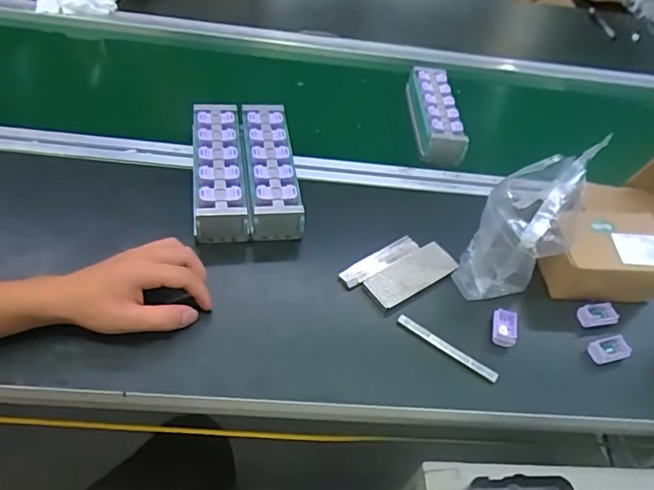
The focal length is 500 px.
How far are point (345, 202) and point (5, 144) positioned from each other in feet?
1.363

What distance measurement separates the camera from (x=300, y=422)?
0.494 meters

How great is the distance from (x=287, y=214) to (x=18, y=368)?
0.281 m

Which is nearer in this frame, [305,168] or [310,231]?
[310,231]

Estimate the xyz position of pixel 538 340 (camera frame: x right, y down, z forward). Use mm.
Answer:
(222, 100, 527)

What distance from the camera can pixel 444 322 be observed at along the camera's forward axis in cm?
52.1

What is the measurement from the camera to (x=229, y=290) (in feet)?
1.670

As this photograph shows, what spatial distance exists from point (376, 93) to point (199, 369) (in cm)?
65.7

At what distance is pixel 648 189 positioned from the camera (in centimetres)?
70.2

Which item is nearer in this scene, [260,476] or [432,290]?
[432,290]

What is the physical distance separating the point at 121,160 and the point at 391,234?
34.5cm

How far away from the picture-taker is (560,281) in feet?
1.762

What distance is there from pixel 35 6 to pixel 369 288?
710mm

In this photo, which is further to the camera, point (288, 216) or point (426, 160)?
point (426, 160)

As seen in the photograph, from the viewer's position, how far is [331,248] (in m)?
0.550

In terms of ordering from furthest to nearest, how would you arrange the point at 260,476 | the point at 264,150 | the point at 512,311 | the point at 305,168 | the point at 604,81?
the point at 260,476 > the point at 604,81 > the point at 305,168 > the point at 264,150 > the point at 512,311

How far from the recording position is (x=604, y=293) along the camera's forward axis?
545 mm

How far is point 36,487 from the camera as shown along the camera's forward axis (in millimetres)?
1047

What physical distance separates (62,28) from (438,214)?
26.51 inches

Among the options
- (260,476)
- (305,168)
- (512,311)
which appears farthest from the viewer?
(260,476)

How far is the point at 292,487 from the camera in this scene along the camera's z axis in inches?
40.94

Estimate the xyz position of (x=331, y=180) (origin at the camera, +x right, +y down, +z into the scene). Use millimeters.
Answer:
(6, -82, 637)

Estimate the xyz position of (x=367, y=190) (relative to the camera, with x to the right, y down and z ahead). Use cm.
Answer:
(5.1, -6.9, 63.5)
